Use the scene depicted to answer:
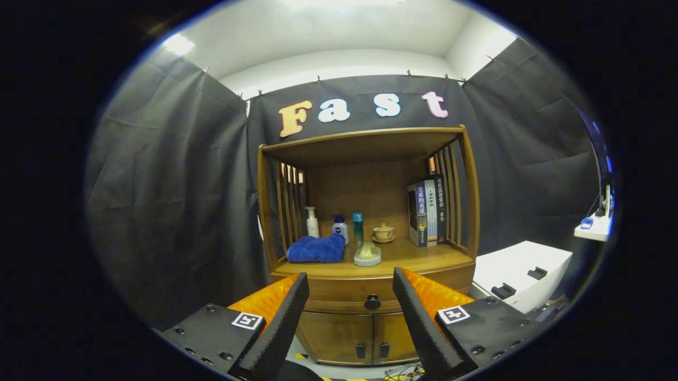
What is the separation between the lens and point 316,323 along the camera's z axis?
15.78 inches

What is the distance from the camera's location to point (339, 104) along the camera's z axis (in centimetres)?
143.1

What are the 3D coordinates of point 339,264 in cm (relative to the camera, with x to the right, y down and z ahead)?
(0.1, 25.6, 50.7)

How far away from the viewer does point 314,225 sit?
75.4 cm

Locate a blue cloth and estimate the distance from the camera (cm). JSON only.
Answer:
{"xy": [316, 249], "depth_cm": 53.0}

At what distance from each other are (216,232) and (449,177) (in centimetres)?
120.7

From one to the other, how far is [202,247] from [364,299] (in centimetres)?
87.9

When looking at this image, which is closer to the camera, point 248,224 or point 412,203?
point 412,203

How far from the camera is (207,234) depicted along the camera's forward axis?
2.651 feet

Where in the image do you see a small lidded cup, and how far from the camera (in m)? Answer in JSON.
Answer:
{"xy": [383, 233], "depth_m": 0.699}

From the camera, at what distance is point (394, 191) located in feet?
2.58

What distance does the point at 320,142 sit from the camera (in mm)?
485

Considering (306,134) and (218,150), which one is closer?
(218,150)

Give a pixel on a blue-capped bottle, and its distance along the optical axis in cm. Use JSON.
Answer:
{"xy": [340, 227], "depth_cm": 74.9}

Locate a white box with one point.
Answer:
(522, 270)

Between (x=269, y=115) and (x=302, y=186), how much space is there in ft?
3.83

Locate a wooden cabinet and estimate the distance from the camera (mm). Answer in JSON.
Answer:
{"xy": [371, 254], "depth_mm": 489}

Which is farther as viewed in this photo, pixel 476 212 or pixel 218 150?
pixel 218 150

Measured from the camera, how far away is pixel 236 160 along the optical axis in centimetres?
125.7

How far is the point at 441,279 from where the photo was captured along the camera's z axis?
36.5 cm

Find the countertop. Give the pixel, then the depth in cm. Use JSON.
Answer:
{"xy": [421, 260], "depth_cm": 45.4}

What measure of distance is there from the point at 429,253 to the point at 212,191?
3.909ft

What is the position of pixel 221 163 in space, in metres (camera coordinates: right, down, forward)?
(-0.825, -0.228, 1.075)
